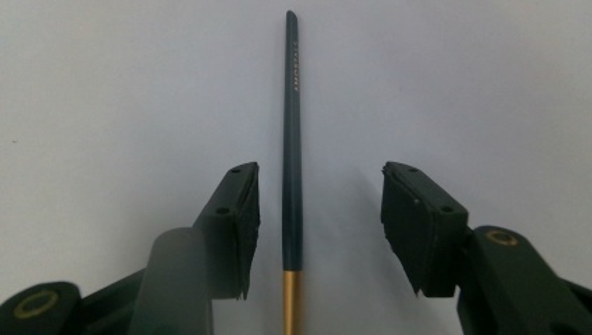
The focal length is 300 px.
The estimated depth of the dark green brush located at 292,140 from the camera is 125mm.
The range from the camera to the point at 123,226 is 125mm.
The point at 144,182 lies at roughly 127mm from the camera.
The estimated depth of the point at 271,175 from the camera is 127mm.
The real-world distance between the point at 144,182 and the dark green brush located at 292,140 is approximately 65mm.
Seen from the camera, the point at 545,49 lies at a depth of 133mm.
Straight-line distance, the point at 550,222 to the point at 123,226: 174mm.
